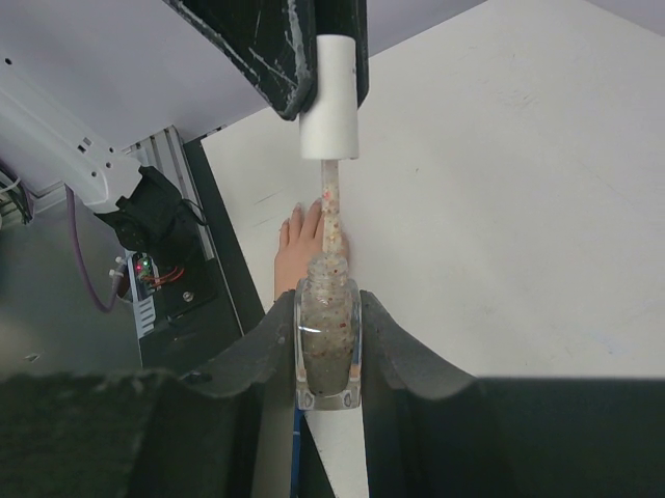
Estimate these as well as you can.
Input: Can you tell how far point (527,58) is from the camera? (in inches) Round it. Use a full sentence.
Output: Relative to the camera, point (527,58) sits at a depth of 25 inches.
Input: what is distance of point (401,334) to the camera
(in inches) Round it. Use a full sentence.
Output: The range from the camera to point (401,334) is 4 inches.
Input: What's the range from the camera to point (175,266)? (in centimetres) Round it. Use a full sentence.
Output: The distance from the camera to point (175,266) is 56 centimetres.
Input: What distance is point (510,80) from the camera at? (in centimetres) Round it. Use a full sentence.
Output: In this image, the depth of point (510,80) is roughly 62 centimetres.
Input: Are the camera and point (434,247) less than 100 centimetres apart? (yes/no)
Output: Yes
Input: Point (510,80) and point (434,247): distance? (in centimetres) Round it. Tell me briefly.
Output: Straight-line distance, point (510,80) to point (434,247): 33 centimetres.
